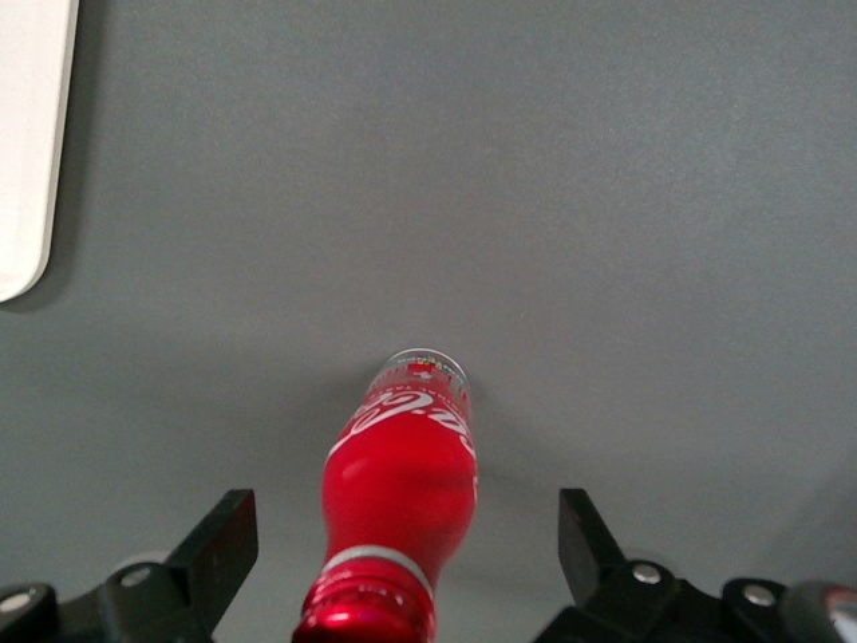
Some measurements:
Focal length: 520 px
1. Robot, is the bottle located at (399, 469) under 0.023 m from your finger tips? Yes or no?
Yes.
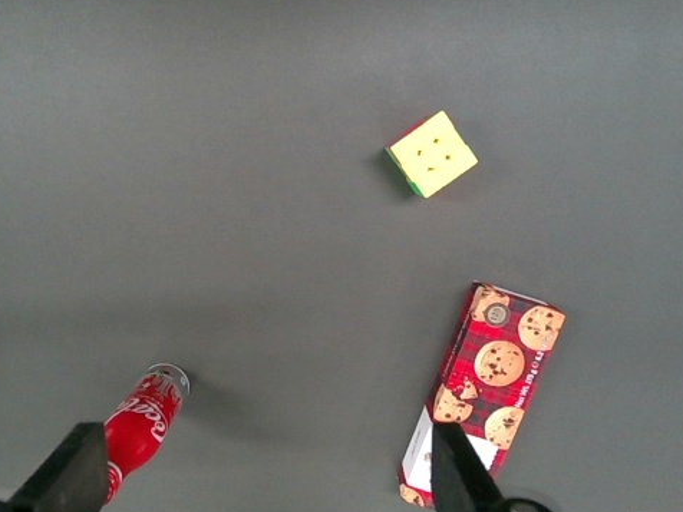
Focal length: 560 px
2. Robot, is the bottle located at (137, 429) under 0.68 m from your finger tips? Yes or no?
Yes.
